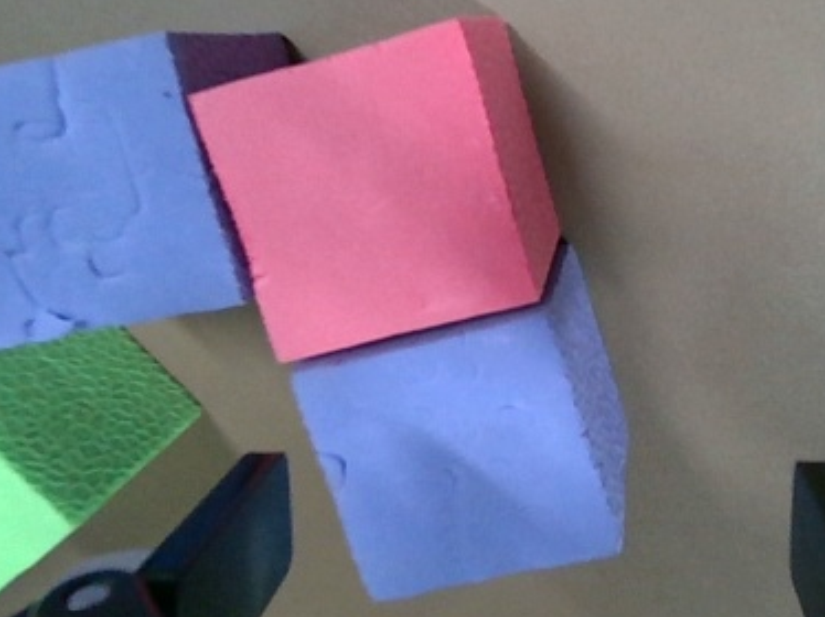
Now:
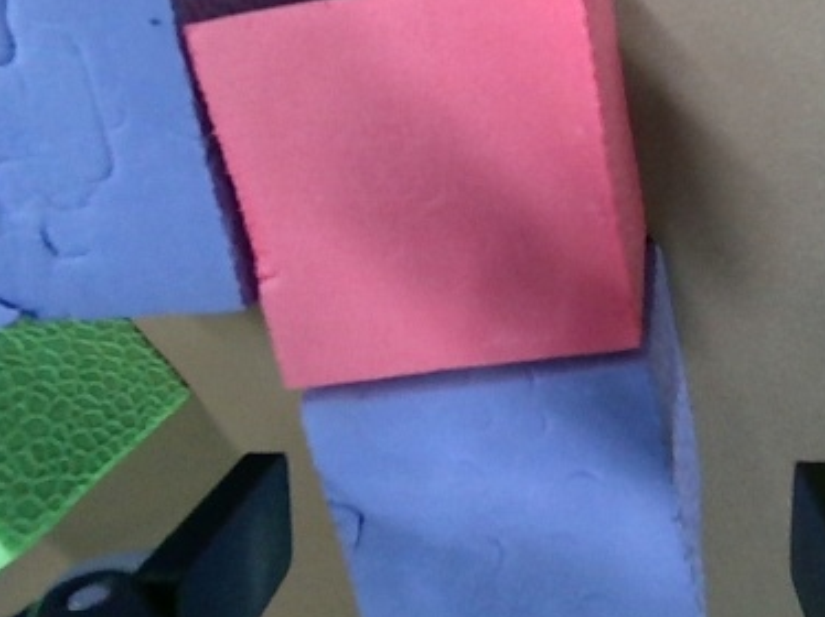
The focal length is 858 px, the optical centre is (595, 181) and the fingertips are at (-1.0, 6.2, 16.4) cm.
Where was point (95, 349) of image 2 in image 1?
[123, 375]
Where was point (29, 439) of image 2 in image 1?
[77, 441]
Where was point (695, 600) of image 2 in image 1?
[607, 501]
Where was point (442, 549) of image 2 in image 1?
[409, 482]
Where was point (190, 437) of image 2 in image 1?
[202, 447]
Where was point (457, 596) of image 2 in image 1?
[424, 520]
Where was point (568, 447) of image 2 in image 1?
[495, 387]
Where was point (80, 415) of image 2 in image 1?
[115, 425]
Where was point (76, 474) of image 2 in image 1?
[115, 469]
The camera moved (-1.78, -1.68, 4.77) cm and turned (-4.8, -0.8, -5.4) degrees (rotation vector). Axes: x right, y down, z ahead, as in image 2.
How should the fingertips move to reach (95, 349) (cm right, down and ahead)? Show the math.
Same point in image 1: (123, 375)
Lens distortion: small
Corrected for the turn = (123, 375) rotated by (4.8, 0.8, 5.4) degrees = (132, 256)
Disparity in y = 256 - 349 = -93 px
Pixels from centre = 256 - 181 = 75 px
Depth = (focal length * move down - pixels from centre * move ahead) / disparity = (858 * (-1.68) - 75 * 4.77) / (-93) = (-1441.44 - 357.75) / (-93) = -1799.19 / (-93) = 19.3 cm
Right of the camera = (x - centre x) * depth / focal length = (95 - 595) * 19.3 / 858 = -11.2 cm
Down from the camera = (y - centre y) * depth / focal length = (349 - 181) * 19.3 / 858 = 3.8 cm
From the fingertips = (right, down, depth) - fingertips = (-11.2, 3.8, 19.3) - (-1.0, 6.2, 16.4) = (-10.2, -2.4, 2.9) cm
Would closing now pinch that exact spot? no
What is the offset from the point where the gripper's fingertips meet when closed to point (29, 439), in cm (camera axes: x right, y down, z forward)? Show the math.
Same point in image 1: (77, 441)
Lens distortion: small
Corrected for the turn = (77, 441) rotated by (4.8, 0.8, 5.4) degrees = (85, 315)
Disparity in y = 315 - 439 = -124 px
Pixels from centre = 315 - 181 = 134 px
Depth = (focal length * move down - pixels from centre * move ahead) / disparity = (858 * (-1.68) - 134 * 4.77) / (-124) = (-1441.44 - 639.18) / (-124) = -2080.62 / (-124) = 16.8 cm
Right of the camera = (x - centre x) * depth / focal length = (29 - 595) * 16.8 / 858 = -11.1 cm
Down from the camera = (y - centre y) * depth / focal length = (439 - 181) * 16.8 / 858 = 5.1 cm
From the fingertips = (right, down, depth) - fingertips = (-11.1, 5.1, 16.8) - (-1.0, 6.2, 16.4) = (-10.1, -1.1, 0.4) cm
Would closing now pinch that exact spot? no
